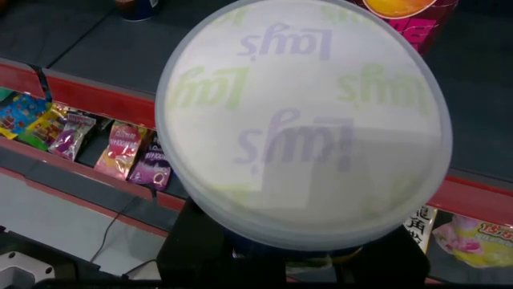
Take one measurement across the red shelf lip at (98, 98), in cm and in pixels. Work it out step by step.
True size ~ 4.3 cm
Opposite edges: (95, 113), (103, 83)
Size in pixels = sqrt((103 - 95)**2 + (113 - 83)**2) = 31 px
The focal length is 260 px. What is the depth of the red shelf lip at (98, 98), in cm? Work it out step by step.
Distance = focal length * true size / size in pixels = 260 * 4.3 / 31 = 36.1 cm
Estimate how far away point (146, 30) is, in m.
0.404
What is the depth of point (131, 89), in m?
0.337
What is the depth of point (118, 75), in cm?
35.2
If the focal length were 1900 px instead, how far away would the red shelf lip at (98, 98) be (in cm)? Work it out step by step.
Distance = focal length * true size / size in pixels = 1900 * 4.3 / 31 = 263.5 cm
